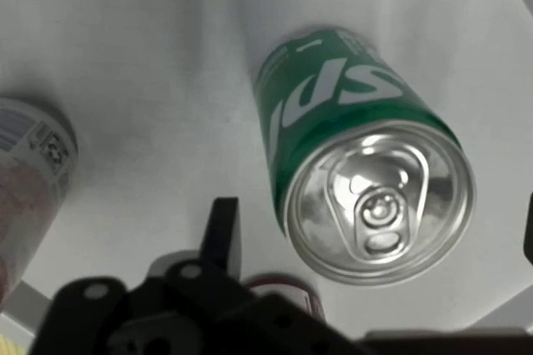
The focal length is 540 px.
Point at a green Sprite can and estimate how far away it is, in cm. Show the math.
Pixel: (371, 177)
Edge pixels: (282, 226), (418, 96)
Span in pixels = √((418 − 282)² + (226 − 96)²) = 188 px
Real span ≈ 5.4 cm
Depth = focal length × real span ÷ span in pixels = 540 × 5.4 ÷ 188 = 15.5 cm
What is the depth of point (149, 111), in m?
0.23
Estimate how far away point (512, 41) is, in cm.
23.5
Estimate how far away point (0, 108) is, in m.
0.21
